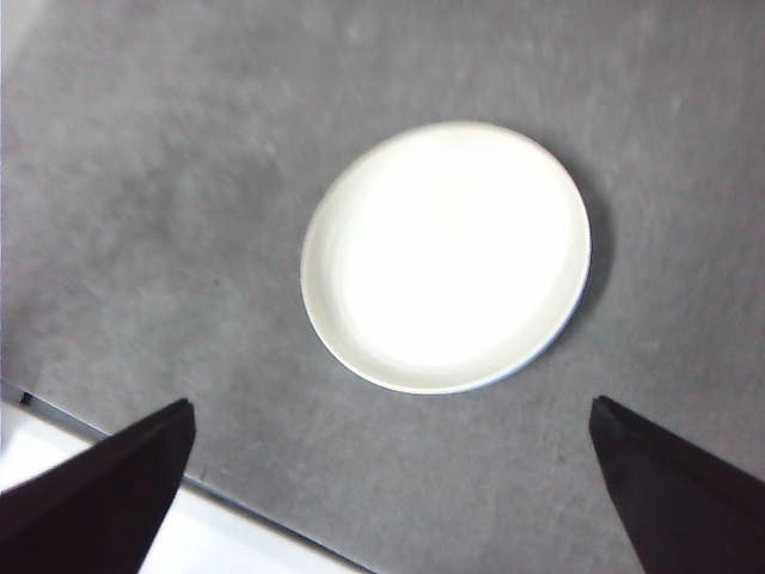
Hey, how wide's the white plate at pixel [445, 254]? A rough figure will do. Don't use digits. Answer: twenty-one centimetres
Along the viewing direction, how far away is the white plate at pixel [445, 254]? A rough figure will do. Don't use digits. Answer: forty centimetres
